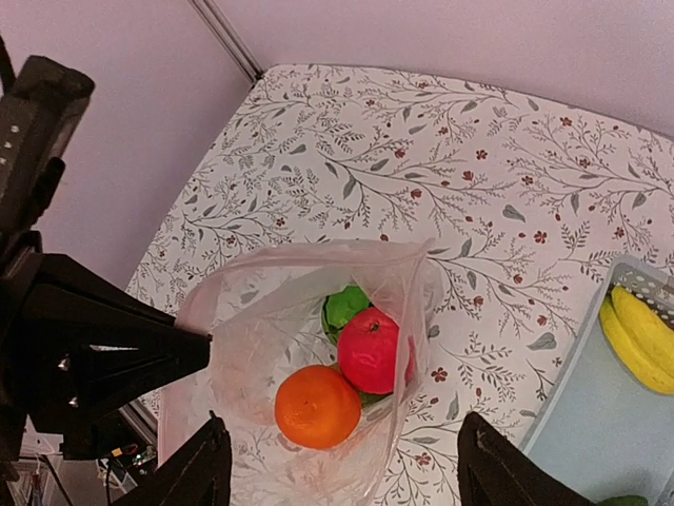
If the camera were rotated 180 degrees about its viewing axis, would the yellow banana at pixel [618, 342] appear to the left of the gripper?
yes
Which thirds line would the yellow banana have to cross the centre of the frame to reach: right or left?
left
